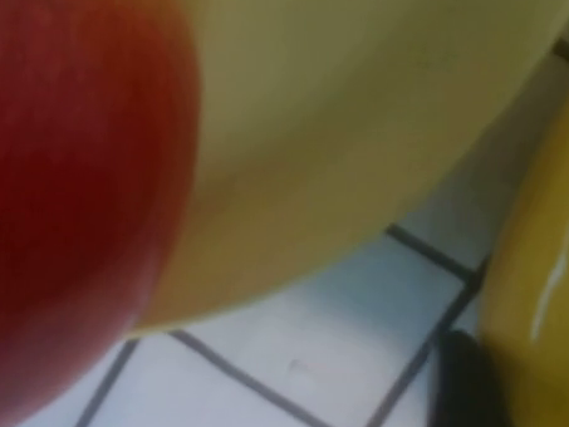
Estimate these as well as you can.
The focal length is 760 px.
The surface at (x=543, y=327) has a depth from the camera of 10 cm.
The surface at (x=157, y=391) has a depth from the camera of 16 cm.
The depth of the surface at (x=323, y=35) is 13 cm.
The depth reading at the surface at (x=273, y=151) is 13 cm.
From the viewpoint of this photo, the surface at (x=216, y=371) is 16 cm away.
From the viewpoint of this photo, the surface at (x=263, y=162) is 14 cm away.
